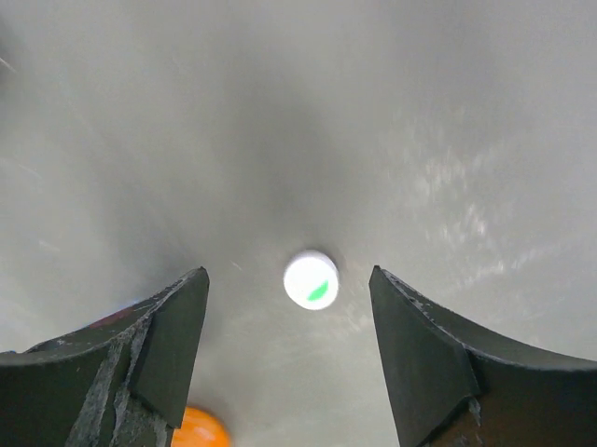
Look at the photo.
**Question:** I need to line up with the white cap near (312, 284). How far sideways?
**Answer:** 1.2 centimetres to the right

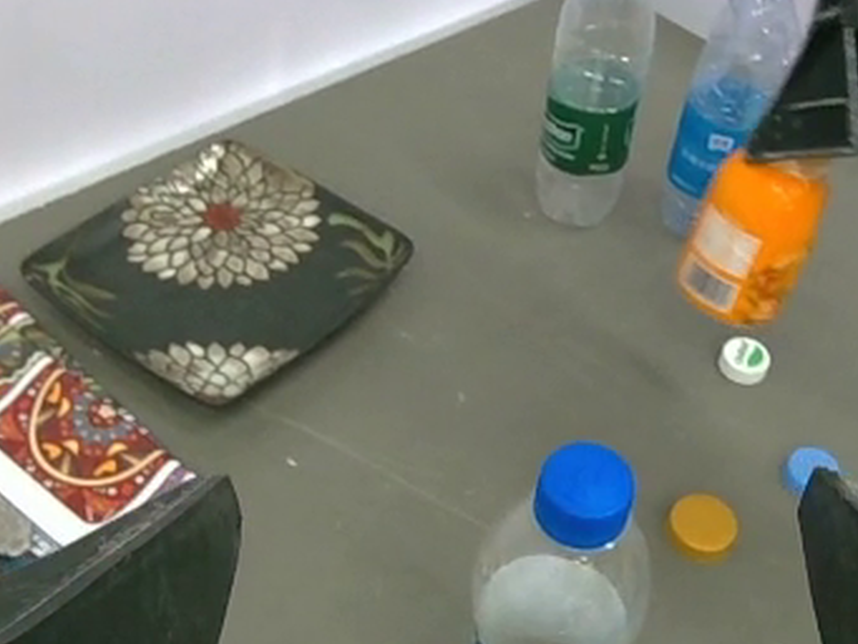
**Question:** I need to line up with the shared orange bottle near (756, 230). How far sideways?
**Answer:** 12.2 centimetres to the right

